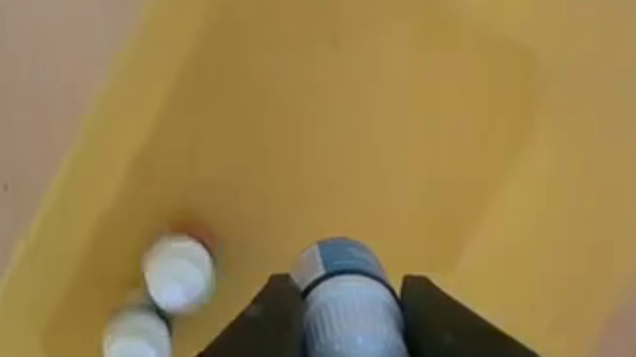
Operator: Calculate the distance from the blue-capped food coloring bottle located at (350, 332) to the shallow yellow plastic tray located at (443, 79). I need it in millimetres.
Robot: 128 mm
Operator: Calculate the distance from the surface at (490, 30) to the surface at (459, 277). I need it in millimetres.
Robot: 79 mm
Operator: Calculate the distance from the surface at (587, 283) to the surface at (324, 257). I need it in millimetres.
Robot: 141 mm
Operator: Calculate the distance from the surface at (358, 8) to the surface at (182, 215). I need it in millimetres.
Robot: 82 mm
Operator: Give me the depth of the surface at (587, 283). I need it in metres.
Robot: 0.22 m
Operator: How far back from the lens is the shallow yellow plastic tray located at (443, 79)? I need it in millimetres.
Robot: 202 mm
